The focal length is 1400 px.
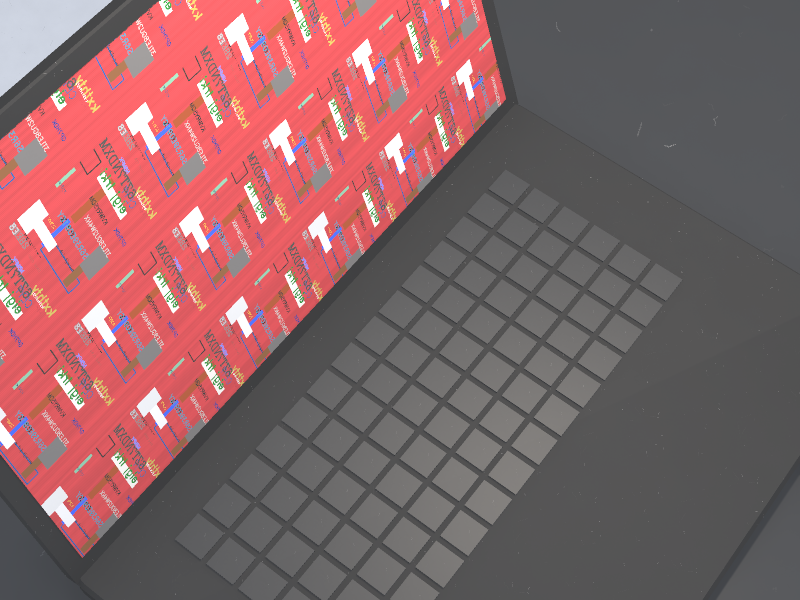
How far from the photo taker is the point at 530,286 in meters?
0.71

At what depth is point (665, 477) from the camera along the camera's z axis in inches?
26.03

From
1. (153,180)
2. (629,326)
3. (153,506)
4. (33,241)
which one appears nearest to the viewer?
(33,241)

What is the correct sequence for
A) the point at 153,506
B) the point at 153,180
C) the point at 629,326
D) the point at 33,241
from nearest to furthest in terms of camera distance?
1. the point at 33,241
2. the point at 153,180
3. the point at 153,506
4. the point at 629,326

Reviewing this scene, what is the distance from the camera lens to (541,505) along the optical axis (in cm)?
65.3

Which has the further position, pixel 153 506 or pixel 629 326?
pixel 629 326

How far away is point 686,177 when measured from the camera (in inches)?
30.03

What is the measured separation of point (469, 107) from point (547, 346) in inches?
5.38

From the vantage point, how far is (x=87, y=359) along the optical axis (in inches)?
23.08

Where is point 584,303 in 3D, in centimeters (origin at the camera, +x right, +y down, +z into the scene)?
(9.3, 0.2, 70.7)

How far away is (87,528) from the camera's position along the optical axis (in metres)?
0.62

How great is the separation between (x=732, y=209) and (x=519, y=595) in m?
0.25

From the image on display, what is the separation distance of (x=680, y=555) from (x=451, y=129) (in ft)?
0.81

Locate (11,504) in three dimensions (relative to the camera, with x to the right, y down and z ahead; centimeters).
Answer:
(-16.2, 8.5, 58.2)

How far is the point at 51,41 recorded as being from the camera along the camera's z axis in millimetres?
1588

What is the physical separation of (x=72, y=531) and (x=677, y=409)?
0.29 metres

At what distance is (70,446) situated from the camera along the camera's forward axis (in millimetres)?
596

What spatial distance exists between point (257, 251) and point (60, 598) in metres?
0.18

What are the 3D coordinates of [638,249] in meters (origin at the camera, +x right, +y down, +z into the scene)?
(0.124, -0.026, 0.725)

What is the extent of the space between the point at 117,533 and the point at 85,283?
13.3 centimetres

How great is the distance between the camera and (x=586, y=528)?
0.65 meters

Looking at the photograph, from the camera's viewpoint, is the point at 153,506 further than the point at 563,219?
No
